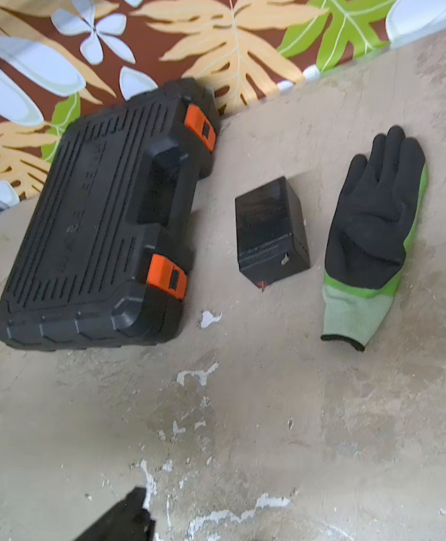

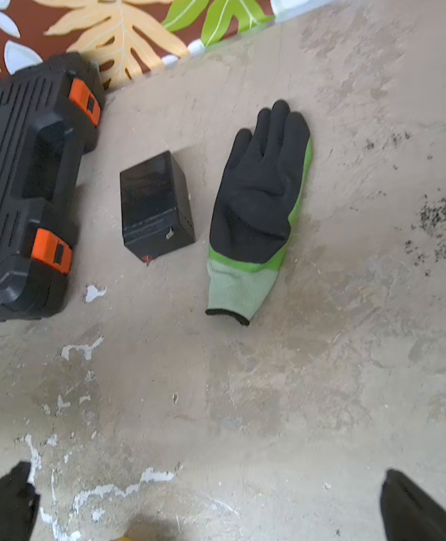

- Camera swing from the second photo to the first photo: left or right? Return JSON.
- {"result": "left"}
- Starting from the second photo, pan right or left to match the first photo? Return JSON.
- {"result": "left"}
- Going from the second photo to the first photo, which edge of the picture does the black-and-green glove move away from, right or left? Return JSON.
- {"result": "left"}
